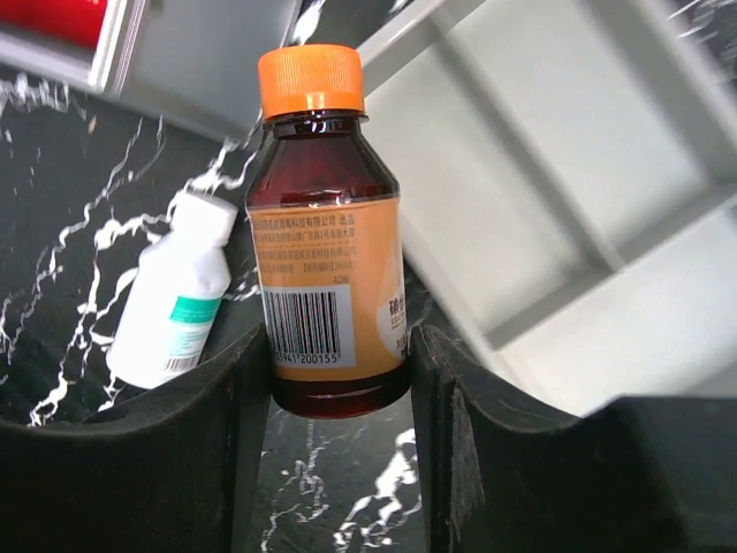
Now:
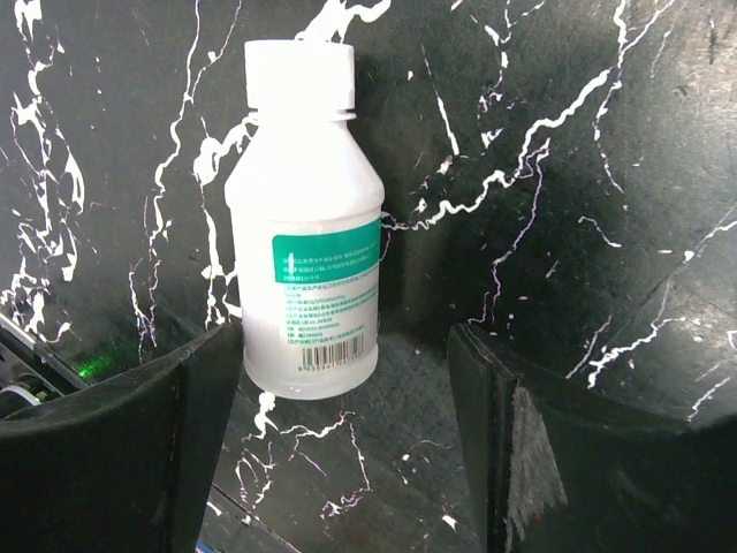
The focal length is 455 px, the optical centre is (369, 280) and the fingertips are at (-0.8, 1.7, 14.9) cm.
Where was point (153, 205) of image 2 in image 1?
[50, 254]
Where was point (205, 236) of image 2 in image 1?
[89, 283]
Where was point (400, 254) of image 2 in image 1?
[225, 313]
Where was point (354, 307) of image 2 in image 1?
[199, 339]
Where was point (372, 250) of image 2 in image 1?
[215, 312]
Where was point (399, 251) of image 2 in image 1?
[225, 312]
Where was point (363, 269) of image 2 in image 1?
[208, 320]
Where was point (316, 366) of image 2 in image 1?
[170, 371]
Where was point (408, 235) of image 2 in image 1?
[231, 303]
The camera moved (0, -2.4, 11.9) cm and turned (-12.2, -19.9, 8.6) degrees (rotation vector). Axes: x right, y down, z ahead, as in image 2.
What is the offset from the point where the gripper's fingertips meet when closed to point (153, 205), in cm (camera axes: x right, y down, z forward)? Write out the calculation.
Match in image 1: (50, 254)
Lens distortion: small
Corrected for the turn = (50, 254) rotated by (12.2, 19.9, -8.6) degrees = (235, 197)
Parallax in x = 235 − 153 = 82 px
Pixels from centre = 235 − 369 = -134 px
Depth = (focal length × move right − pixels from centre × move ahead) ÷ parallax = (455 × 0 − (-134) × 11.9) ÷ 82 = (0 − (-1594.6)) ÷ 82 = 1594.6 ÷ 82 = 19.4 cm
Right of the camera = (x − centre x) × depth ÷ focal length = (153 − 369) × 19.4 ÷ 455 = -9.2 cm
Down from the camera = (y − centre y) × depth ÷ focal length = (205 − 280) × 19.4 ÷ 455 = -3.2 cm
Offset = (right, down, depth) − fingertips = (-9.2, -3.2, 19.4) − (-0.8, 1.7, 14.9) = (-8.4, -4.9, 4.5) cm
Would closing now pinch that exact spot? no
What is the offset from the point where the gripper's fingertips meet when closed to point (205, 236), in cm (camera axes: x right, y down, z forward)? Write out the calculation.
Match in image 1: (89, 283)
Lens distortion: small
Corrected for the turn = (89, 283) rotated by (12.2, 19.9, -8.6) degrees = (269, 217)
Parallax in x = 269 − 205 = 64 px
Pixels from centre = 269 − 369 = -100 px
Depth = (focal length × move right − pixels from centre × move ahead) ÷ parallax = (455 × 0 − (-100) × 11.9) ÷ 64 = (0 − (-1190)) ÷ 64 = 1190 ÷ 64 = 18.6 cm
Right of the camera = (x − centre x) × depth ÷ focal length = (205 − 369) × 18.6 ÷ 455 = -6.7 cm
Down from the camera = (y − centre y) × depth ÷ focal length = (236 − 280) × 18.6 ÷ 455 = -1.8 cm
Offset = (right, down, depth) − fingertips = (-6.7, -1.8, 18.6) − (-0.8, 1.7, 14.9) = (-5.9, -3.5, 3.7) cm
Would closing now pinch that exact spot? no
